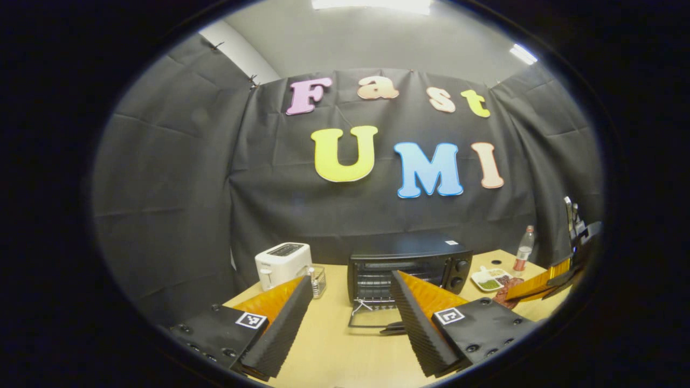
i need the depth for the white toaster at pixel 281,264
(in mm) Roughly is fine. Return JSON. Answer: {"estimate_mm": 479}
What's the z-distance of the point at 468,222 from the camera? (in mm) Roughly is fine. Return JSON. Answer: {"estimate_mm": 734}
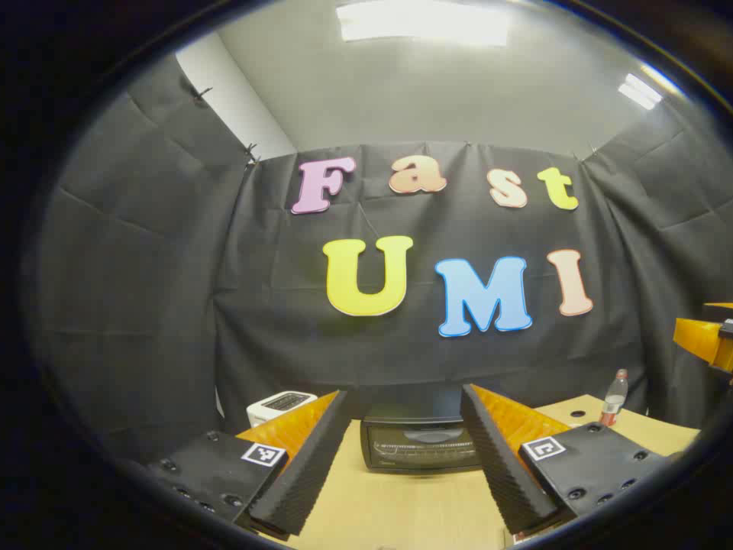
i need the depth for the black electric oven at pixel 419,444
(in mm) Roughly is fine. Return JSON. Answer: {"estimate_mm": 400}
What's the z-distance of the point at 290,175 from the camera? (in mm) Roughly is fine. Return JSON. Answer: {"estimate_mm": 1177}
